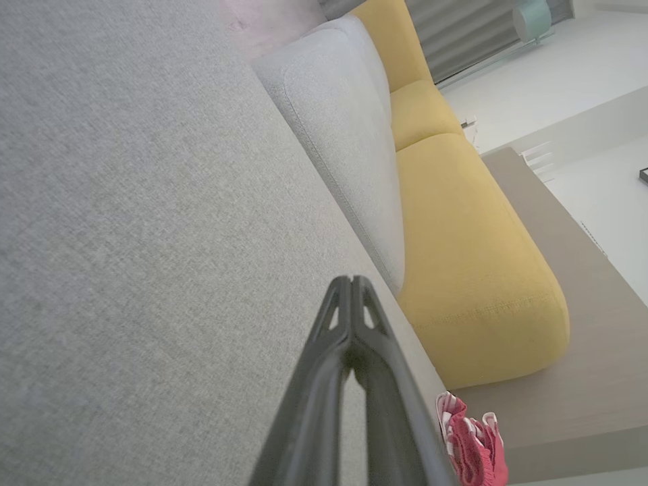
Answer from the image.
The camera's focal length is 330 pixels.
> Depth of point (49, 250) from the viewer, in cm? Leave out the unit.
12.8
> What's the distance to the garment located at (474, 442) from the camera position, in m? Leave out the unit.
0.403
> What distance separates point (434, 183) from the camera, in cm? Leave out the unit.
119.4
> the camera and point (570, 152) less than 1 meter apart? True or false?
false
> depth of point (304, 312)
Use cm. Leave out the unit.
25.5
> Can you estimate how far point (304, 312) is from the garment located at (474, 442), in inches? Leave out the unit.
13.1
